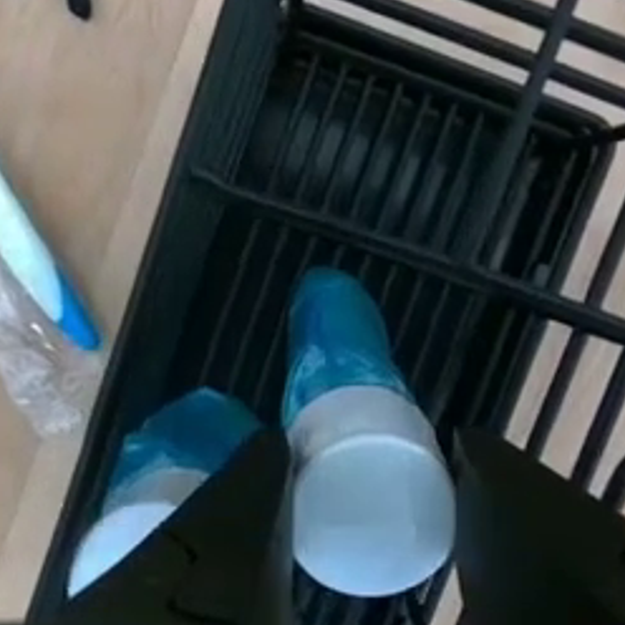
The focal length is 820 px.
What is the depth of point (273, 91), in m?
0.18
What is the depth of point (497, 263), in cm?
19.4
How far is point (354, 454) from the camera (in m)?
0.10
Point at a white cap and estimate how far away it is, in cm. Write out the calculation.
Position in the image: (371, 480)
Edges: (370, 388), (376, 594)
Apparent size = √((376 − 370)² + (594 − 388)²) = 206 px
Physical size ≈ 2.6 cm
Depth = focal length × physical size ÷ apparent size = 820 × 2.6 ÷ 206 = 10.3 cm
